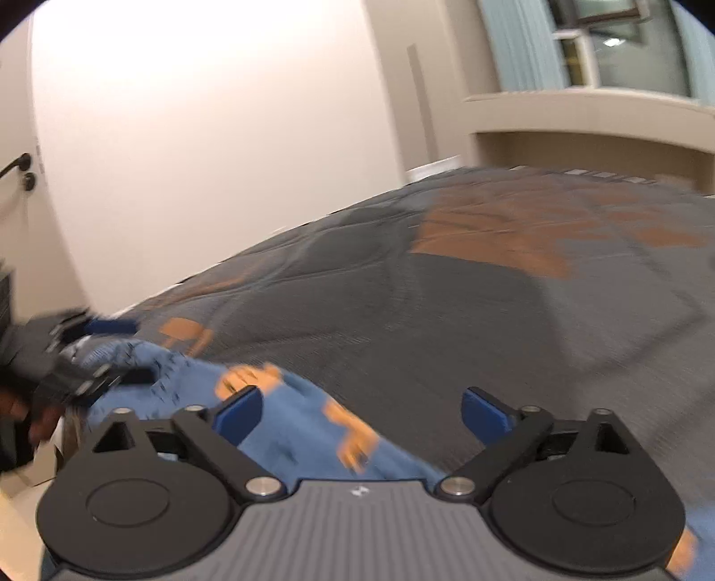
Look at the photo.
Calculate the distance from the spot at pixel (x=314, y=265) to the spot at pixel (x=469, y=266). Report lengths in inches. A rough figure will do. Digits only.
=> 10
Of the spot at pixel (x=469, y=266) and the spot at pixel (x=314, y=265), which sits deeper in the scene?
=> spot at pixel (x=314, y=265)
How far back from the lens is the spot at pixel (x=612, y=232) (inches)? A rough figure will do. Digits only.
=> 17
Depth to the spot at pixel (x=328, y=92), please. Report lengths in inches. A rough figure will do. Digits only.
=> 64
